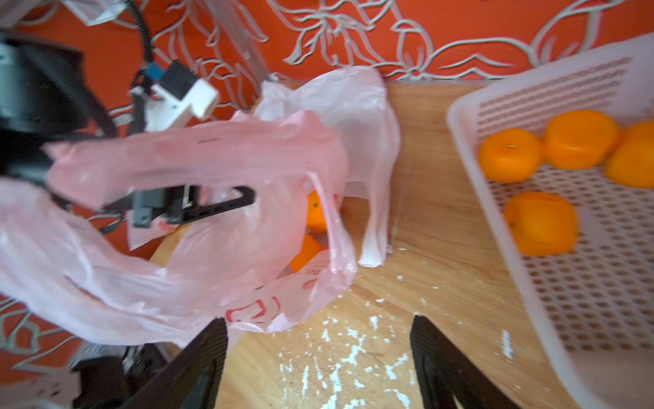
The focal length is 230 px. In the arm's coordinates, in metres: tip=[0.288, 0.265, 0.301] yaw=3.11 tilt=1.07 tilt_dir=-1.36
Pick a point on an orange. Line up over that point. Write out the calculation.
Orange: pixel (539, 215)
Where the gripper would land: (404, 347)
Offset right in the image: about 0.186 m
Offset up in the image: about 0.127 m
Image right, in the arm's axes = (cos(yaw), sin(yaw)) = (cos(3.11), sin(3.11)) = (-1.000, 0.032)
Image up, in the arm's axes = (-sin(yaw), cos(yaw)) = (-0.032, -1.000)
Move = offset right * image right + offset up * image up = 0.186 * (-1.000, 0.032) + 0.127 * (-0.032, -1.000) = (-0.190, -0.121) m
Target = tip + move = (0.288, 0.265) + (-0.190, -0.121) = (0.098, 0.144) m
Length of the move = sqrt((-0.190)^2 + (-0.121)^2) = 0.225 m
Lined up before moving (within 0.02 m)? 0.225 >= 0.02, so no
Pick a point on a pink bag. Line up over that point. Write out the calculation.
Pink bag: pixel (105, 294)
Where the gripper would land: (404, 347)
Offset right in the image: about -0.205 m
Offset up in the image: about 0.030 m
Image right, in the arm's axes = (cos(yaw), sin(yaw)) = (cos(3.11), sin(3.11)) = (-1.000, 0.032)
Image up, in the arm's axes = (-sin(yaw), cos(yaw)) = (-0.032, -1.000)
Move = offset right * image right + offset up * image up = -0.205 * (-1.000, 0.032) + 0.030 * (-0.032, -1.000) = (0.204, -0.037) m
Target = tip + move = (0.288, 0.265) + (0.204, -0.037) = (0.492, 0.228) m
Length of the move = sqrt(0.204^2 + (-0.037)^2) = 0.207 m
Lined up before moving (within 0.02 m)? 0.207 >= 0.02, so no
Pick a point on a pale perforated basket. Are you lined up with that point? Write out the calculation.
Pale perforated basket: pixel (587, 291)
Where the gripper would land: (404, 347)
Offset right in the image: about 0.217 m
Offset up in the image: about 0.053 m
Image right, in the arm's axes = (cos(yaw), sin(yaw)) = (cos(3.11), sin(3.11)) = (-1.000, 0.032)
Image up, in the arm's axes = (-sin(yaw), cos(yaw)) = (-0.032, -1.000)
Move = offset right * image right + offset up * image up = 0.217 * (-1.000, 0.032) + 0.053 * (-0.032, -1.000) = (-0.219, -0.046) m
Target = tip + move = (0.288, 0.265) + (-0.219, -0.046) = (0.069, 0.219) m
Length of the move = sqrt((-0.219)^2 + (-0.046)^2) = 0.224 m
Lined up (within 0.02 m)? 0.224 >= 0.02, so no
